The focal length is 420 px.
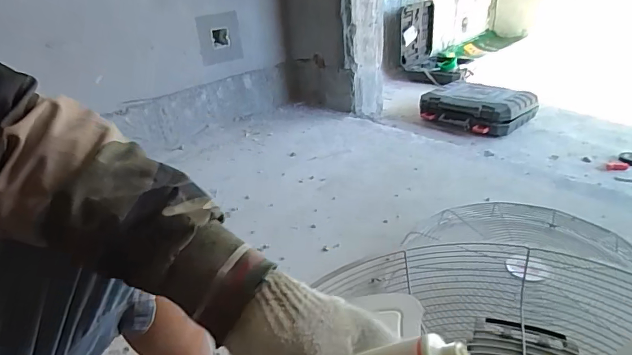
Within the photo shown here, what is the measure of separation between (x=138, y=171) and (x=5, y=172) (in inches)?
3.21

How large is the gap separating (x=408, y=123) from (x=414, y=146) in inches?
11.01

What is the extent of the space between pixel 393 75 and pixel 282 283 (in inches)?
88.25

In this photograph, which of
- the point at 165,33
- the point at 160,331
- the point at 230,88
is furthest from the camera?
the point at 230,88

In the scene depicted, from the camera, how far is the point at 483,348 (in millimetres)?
458

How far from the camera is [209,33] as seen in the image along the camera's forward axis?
166.4cm

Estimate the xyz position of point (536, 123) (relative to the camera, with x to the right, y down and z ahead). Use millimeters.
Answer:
(863, -209, 1605)

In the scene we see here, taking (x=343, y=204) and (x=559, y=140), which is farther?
(x=559, y=140)

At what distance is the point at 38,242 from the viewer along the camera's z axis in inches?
12.34

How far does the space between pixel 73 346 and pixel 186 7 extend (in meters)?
1.513

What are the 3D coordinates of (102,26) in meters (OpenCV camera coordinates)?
(-0.781, -0.552, 1.545)

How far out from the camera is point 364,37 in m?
1.657

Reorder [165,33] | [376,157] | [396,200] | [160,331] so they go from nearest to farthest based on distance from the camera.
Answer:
[160,331]
[396,200]
[376,157]
[165,33]

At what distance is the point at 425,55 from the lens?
7.737 ft

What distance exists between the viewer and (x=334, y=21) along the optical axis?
5.628 ft

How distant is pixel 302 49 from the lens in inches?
71.60

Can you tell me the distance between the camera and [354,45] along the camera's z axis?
5.416 feet

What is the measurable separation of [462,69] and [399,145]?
1001mm

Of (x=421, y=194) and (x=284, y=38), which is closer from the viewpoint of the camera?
(x=421, y=194)

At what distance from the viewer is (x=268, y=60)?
72.38 inches

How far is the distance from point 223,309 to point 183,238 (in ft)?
0.185

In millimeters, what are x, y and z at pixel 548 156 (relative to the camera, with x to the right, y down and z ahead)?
(783, -70, 1381)

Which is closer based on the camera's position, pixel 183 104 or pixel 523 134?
pixel 523 134
